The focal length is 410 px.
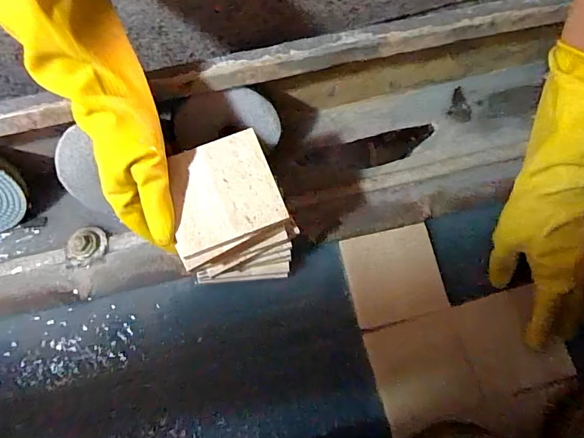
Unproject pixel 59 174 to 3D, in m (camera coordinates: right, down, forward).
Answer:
(-0.244, -0.046, 0.431)

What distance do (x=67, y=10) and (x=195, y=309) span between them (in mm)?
301

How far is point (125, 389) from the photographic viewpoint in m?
0.422

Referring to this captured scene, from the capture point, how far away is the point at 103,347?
433 millimetres

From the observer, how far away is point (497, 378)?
419 mm

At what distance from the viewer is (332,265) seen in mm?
458

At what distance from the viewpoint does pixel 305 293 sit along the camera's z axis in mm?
457

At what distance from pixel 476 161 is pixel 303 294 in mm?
258

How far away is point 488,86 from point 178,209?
41.5 cm

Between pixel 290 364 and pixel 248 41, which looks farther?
pixel 248 41

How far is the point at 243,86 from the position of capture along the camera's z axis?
0.415 meters

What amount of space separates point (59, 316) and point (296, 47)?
14.70 inches

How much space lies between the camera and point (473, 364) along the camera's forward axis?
420 mm

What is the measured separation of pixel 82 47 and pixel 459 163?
40.5cm

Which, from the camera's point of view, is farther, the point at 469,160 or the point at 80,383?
the point at 469,160

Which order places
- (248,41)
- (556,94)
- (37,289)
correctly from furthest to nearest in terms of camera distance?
(248,41) → (37,289) → (556,94)

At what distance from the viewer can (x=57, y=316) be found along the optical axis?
44.1 cm

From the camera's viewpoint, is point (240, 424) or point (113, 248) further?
point (113, 248)

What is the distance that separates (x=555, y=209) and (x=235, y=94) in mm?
319

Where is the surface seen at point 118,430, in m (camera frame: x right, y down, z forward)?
(-0.173, 0.212, 0.410)

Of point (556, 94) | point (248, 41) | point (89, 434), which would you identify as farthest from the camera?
point (248, 41)

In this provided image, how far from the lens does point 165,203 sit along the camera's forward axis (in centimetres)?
35.1

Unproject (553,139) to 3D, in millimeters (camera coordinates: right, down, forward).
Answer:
(214, -65, 337)
